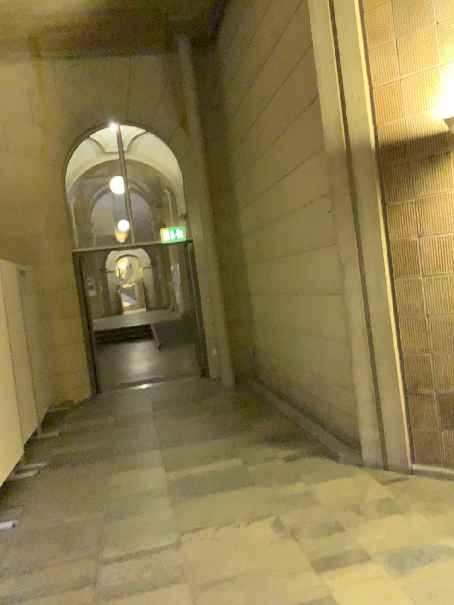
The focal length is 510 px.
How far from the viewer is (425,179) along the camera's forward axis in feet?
10.4

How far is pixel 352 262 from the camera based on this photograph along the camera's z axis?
352 cm

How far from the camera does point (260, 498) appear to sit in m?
3.32

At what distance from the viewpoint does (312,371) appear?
487 cm

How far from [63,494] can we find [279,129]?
3.76m

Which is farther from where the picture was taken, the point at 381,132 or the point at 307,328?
the point at 307,328

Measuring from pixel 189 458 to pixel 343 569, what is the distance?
204 cm

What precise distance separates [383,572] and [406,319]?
1.58 meters

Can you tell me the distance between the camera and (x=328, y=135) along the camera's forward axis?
11.5 feet

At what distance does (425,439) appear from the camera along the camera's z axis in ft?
11.0

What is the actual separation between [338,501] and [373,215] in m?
1.86

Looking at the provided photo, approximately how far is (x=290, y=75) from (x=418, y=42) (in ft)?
5.34

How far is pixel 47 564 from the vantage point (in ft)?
9.11

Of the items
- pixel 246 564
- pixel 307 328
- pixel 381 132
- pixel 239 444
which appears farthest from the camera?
pixel 307 328

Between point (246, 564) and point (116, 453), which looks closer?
point (246, 564)

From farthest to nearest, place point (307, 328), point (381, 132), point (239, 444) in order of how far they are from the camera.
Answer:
1. point (307, 328)
2. point (239, 444)
3. point (381, 132)

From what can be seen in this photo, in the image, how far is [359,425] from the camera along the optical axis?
362cm

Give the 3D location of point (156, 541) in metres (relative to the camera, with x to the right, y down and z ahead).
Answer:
(-0.40, 1.42, 2.92)

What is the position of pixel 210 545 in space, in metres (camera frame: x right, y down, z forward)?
(-0.09, 1.38, 2.79)

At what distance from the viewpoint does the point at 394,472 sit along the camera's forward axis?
11.3 feet

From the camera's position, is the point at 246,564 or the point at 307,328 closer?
the point at 246,564

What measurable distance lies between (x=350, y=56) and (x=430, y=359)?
2.06m

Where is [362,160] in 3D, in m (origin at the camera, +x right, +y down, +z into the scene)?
(0.91, -0.91, 3.39)
